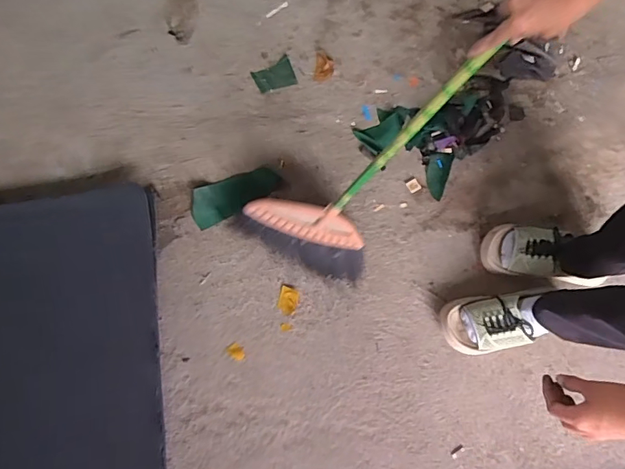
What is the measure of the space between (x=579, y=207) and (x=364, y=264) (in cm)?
45.3

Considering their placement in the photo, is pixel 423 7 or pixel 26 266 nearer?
pixel 26 266

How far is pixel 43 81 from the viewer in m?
1.00

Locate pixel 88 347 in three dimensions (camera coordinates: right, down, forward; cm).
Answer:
(-45.5, 23.0, 92.2)

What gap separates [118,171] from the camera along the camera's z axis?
0.96 metres

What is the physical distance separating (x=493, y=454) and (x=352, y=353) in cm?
30.7

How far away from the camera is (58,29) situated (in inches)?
40.10

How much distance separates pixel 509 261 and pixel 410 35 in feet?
1.75

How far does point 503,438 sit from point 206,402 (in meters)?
0.55

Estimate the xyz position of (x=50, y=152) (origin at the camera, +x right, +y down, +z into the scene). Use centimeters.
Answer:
(-55.5, -17.4, 96.2)

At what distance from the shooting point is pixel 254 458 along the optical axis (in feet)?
2.73

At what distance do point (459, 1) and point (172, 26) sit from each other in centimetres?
64.2

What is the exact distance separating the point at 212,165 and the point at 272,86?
219 millimetres

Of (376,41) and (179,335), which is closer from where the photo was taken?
(179,335)

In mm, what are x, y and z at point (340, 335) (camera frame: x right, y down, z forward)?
(54, 194, 872)

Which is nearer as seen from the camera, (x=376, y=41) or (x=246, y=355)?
(x=246, y=355)

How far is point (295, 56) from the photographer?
99.6 cm

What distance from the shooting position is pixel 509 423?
2.730ft

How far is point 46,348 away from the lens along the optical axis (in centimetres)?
90.0

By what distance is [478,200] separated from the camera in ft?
3.05

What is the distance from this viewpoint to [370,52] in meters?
0.99
